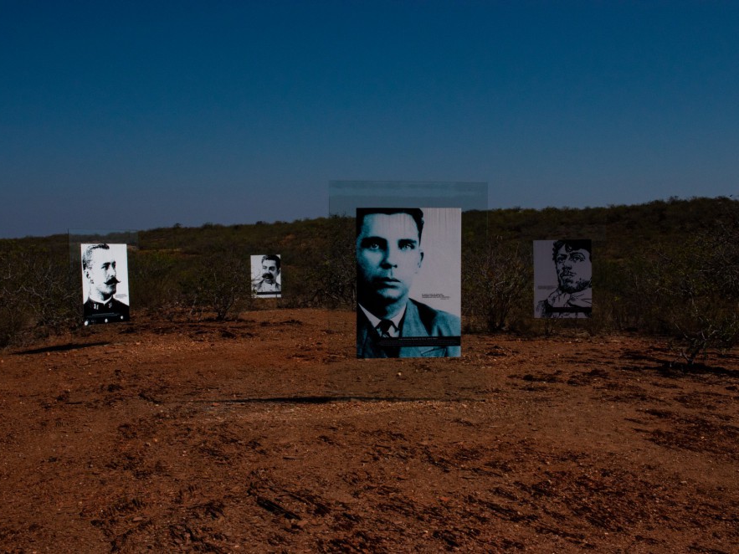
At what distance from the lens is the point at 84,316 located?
9440mm

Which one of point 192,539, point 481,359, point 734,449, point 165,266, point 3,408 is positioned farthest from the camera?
point 165,266

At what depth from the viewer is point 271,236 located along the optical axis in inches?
2011

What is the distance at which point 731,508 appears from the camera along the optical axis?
13.5ft

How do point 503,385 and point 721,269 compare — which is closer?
point 503,385

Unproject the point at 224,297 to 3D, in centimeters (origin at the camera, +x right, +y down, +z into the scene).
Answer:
(-348, 49, 1513)

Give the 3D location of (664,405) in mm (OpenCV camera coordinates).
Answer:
(3148, 1369, 6736)

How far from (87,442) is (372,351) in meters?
2.68

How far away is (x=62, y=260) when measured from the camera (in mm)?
15239

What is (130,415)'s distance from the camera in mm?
6141

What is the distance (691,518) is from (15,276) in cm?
1141

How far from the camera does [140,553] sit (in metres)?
3.36

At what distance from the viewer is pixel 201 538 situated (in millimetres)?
3525

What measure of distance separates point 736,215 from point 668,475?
8.33 metres

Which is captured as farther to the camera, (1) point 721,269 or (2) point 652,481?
(1) point 721,269

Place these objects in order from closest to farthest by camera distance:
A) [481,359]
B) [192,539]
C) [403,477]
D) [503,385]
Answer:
[192,539], [403,477], [503,385], [481,359]

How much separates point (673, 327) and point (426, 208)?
8.06m

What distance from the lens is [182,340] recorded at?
37.5 feet

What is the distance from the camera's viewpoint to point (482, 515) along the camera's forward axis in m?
3.90

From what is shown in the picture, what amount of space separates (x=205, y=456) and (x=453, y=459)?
6.29ft

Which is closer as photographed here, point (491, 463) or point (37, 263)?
point (491, 463)

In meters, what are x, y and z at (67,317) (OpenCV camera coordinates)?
(-5.98, 0.80, 12.44)

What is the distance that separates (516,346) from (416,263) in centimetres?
505
